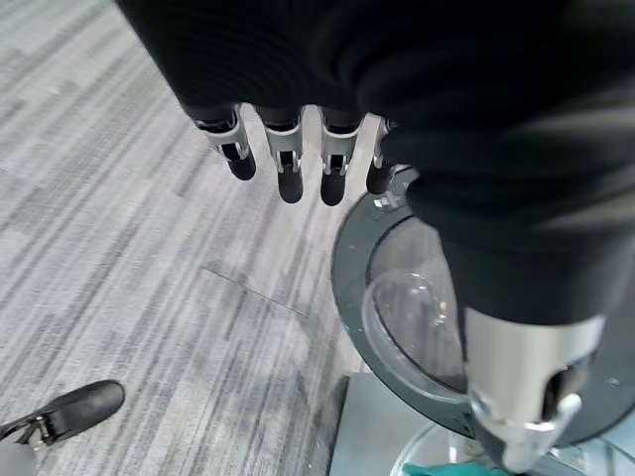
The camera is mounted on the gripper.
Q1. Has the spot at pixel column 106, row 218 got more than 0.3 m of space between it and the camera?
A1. yes

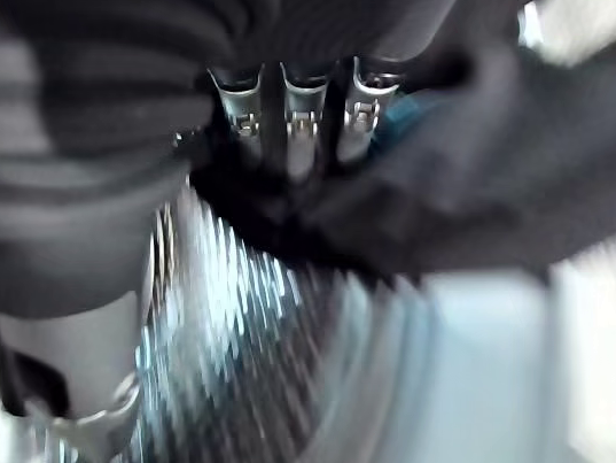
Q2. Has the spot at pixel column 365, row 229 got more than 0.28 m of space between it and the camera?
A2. no

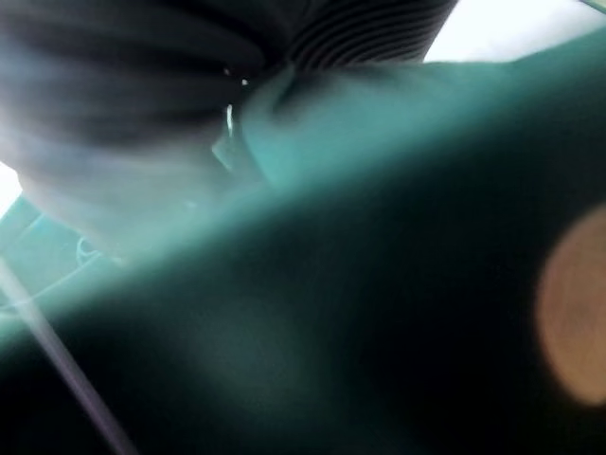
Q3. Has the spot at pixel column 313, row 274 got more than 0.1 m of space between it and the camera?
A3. no

